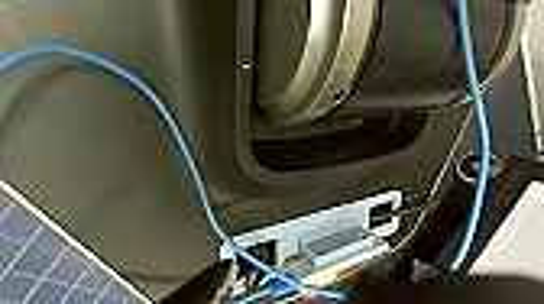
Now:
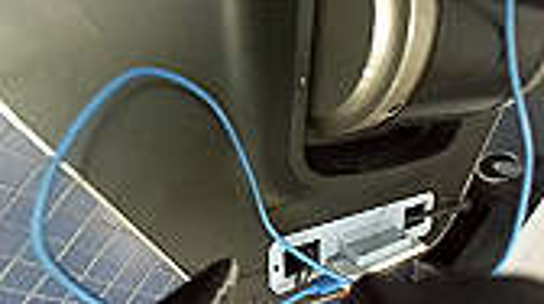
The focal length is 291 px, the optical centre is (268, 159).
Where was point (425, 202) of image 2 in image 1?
[393, 199]
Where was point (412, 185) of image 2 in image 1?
[378, 182]
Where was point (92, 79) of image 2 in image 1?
out of view
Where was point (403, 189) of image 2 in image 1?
[367, 186]
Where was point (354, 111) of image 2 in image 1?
[297, 98]
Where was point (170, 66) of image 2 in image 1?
[94, 46]
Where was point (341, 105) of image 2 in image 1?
[284, 91]
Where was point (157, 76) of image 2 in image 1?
[78, 56]
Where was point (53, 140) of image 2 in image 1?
out of view
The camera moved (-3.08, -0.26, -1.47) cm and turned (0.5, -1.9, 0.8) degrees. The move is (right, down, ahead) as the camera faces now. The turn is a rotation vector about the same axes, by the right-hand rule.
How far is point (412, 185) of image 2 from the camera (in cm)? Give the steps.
In image 1: (378, 182)
Lens distortion: small
Without the rotation = (378, 182) rotated by (-0.5, 1.9, -0.8) degrees = (390, 183)
Shift in x = 390 - 412 = -22 px
Pixels from centre = 390 - 268 = 122 px
Depth = (focal length * move right - pixels from centre * move ahead) / shift = (291 * (-3.08) - 122 * (-1.47)) / (-22) = (-896.28 - (-179.34)) / (-22) = -716.94 / (-22) = 32.6 cm
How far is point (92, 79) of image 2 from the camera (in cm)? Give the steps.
In image 1: out of view, so can't triangulate
Depth by eye ~ 16.0 cm
